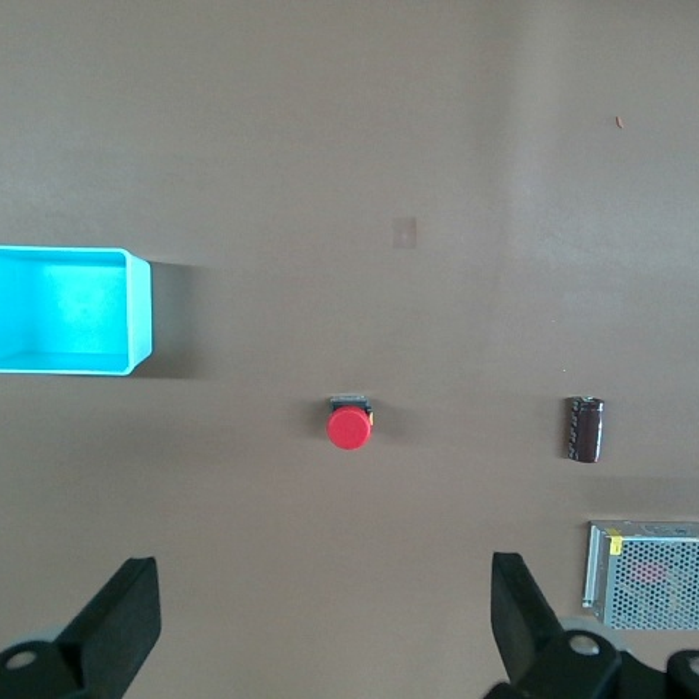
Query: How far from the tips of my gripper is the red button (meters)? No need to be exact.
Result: approx. 0.33 m
